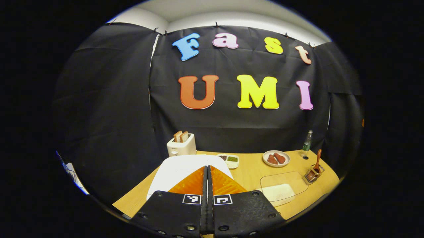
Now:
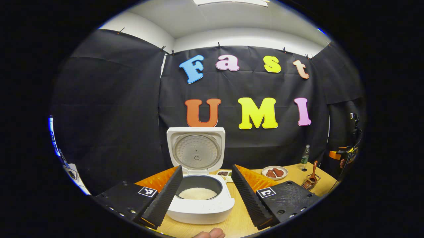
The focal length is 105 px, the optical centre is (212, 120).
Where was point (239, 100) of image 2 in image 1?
[238, 77]
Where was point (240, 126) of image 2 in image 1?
[239, 104]
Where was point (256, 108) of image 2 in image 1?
[256, 86]
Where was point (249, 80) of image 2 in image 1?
[249, 58]
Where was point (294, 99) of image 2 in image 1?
[297, 82]
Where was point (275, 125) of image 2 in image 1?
[276, 106]
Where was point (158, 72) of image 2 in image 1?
[149, 52]
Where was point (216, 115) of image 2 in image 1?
[213, 93]
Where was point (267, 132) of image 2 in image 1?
[268, 112]
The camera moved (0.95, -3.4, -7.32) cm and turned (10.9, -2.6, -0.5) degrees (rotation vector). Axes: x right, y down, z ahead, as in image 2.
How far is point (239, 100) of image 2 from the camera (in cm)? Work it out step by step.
Match in image 1: (238, 77)
Lens distortion: too large to triangulate
Depth ≈ 86.3 cm
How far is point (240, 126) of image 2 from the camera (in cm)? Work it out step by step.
Match in image 1: (239, 104)
Lens distortion: small
Without the rotation = (239, 104) rotated by (-10.9, 2.6, 0.5) degrees = (244, 124)
Shift in x = 244 - 240 = 4 px, too small to triangulate
Depth ≈ 85.0 cm
